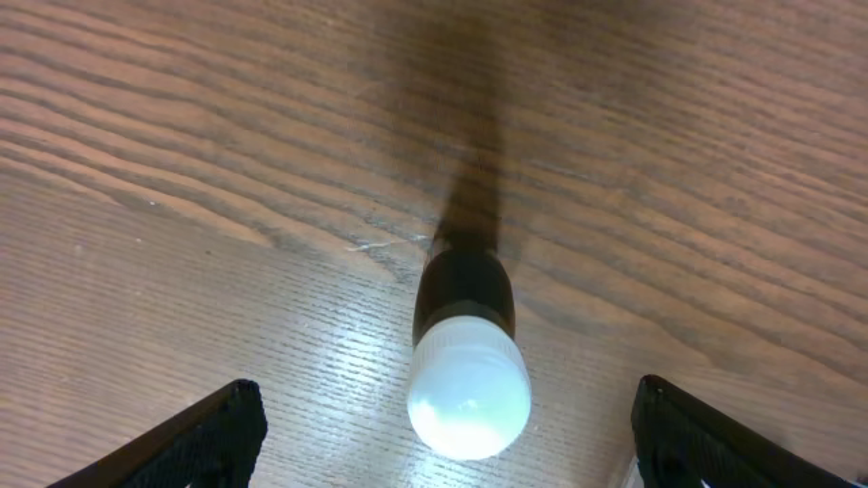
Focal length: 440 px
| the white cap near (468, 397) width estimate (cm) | 3 |
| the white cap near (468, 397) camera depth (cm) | 10 |
